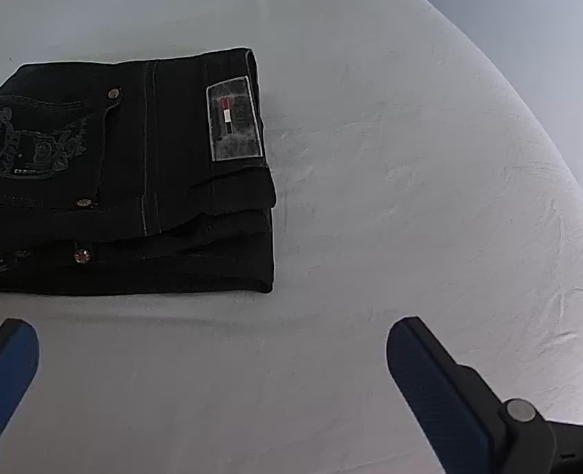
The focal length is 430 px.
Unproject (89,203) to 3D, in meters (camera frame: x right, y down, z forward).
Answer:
(-0.133, -0.021, 0.265)

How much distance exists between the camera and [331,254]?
28.3cm

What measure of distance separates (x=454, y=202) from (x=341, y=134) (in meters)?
0.11

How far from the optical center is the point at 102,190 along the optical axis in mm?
275

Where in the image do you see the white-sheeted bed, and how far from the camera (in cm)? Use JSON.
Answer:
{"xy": [418, 146], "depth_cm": 37.2}

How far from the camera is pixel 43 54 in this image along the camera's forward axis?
1.519 ft

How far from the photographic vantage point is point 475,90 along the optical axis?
46.1cm

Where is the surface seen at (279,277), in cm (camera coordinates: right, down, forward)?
(-0.7, 2.5, 26.7)

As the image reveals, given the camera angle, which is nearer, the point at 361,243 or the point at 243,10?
the point at 361,243

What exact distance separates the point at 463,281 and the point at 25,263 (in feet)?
0.94

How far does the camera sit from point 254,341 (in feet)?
0.78

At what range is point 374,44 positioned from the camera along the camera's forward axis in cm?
51.6

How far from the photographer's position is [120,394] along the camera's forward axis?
0.21 m

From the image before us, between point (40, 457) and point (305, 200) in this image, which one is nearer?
point (40, 457)

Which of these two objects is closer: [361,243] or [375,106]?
[361,243]

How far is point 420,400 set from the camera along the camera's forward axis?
0.339 feet

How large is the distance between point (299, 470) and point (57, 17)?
0.70 m

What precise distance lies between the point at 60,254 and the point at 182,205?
85 millimetres
